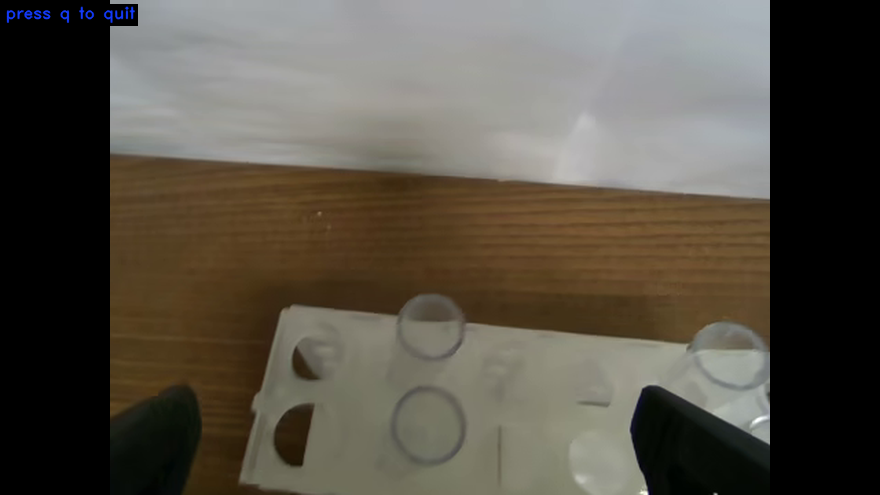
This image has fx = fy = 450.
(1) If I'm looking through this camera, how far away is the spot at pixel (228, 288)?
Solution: The distance from the camera to the spot at pixel (228, 288) is 9.9 inches.
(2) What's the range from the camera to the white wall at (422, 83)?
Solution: From where the picture was taken, the white wall at (422, 83) is about 9.5 inches away.
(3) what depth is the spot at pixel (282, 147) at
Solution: The distance from the camera to the spot at pixel (282, 147) is 11.4 inches.
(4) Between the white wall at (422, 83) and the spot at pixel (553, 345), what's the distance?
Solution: The estimated distance from the spot at pixel (553, 345) to the white wall at (422, 83) is 6.3 inches.
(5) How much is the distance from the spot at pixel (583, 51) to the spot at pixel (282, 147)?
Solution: The actual distance between the spot at pixel (583, 51) and the spot at pixel (282, 147) is close to 7.5 inches.
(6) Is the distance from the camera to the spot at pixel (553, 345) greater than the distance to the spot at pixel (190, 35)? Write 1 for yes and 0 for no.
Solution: 0
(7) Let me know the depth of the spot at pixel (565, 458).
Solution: Relative to the camera, the spot at pixel (565, 458) sits at a depth of 5.5 inches.
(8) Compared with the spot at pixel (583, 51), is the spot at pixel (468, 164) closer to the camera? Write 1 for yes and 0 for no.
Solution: 0
